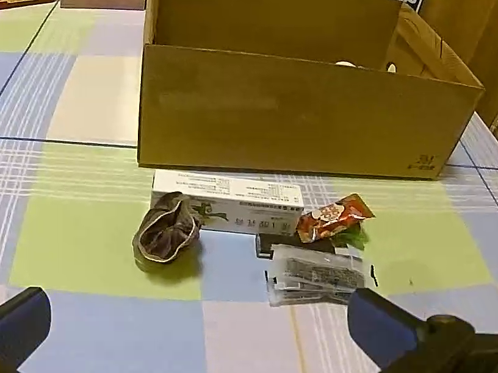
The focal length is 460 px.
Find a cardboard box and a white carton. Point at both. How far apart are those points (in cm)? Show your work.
Cardboard box: at (243, 81), depth ≈ 37.1 cm
White carton: at (230, 203), depth ≈ 37.1 cm
Gap in the image plane ≈ 10.1 cm
Depth gap = 37.1 - 37.1 = 0.0 cm
Straight-line distance = √(gap in the image plane² + depth gap²) = √(10.1² + 0.0²) = 10.1 cm
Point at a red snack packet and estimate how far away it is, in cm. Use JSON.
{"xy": [318, 225], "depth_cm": 38.6}
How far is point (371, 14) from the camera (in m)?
0.548
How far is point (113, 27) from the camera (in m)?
0.629
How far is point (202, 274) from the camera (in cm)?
35.6
